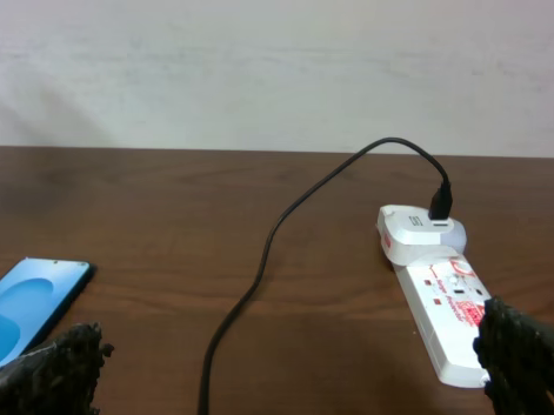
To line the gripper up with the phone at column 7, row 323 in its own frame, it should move 210mm left and 133mm down.
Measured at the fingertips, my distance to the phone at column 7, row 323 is 295mm.
